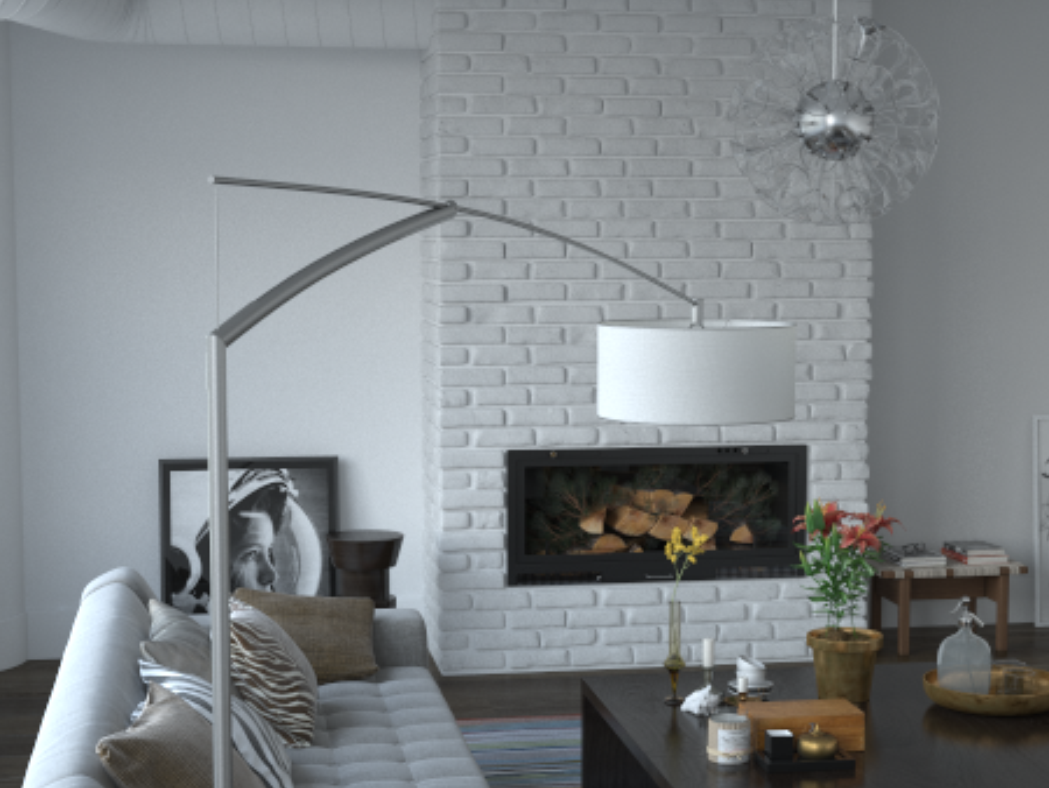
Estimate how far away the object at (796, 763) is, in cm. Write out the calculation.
Opposite edges: (752, 761), (855, 766)
Actual size ≈ 24.4 cm
Size in pixels = √((855 - 752)² + (766 - 761)²) = 103 px
Focal length ≈ 2070 px
Depth = focal length · actual size / size in pixels = 2070 · 24.4 / 103 = 490.4 cm
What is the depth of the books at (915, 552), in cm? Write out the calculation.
Opposite edges: (876, 559), (945, 559)
Actual size ≈ 27.6 cm
Size in pixels = 945 - 876 = 69 px
Depth = focal length · actual size / size in pixels = 2070 · 27.6 / 69 = 828.0 cm
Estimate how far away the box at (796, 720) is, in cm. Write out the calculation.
Opposite edges: (740, 711), (862, 711)
Actual size ≈ 30.0 cm
Size in pixels = 862 - 740 = 122 px
Depth = focal length · actual size / size in pixels = 2070 · 30.0 / 122 = 509.0 cm
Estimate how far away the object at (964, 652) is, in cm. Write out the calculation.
Opposite edges: (969, 597), (962, 692)
Actual size ≈ 25.6 cm
Size in pixels = √((969 - 962)² + (692 - 597)²) = 95 px
Depth = focal length · actual size / size in pixels = 2070 · 25.6 / 95 = 557.8 cm
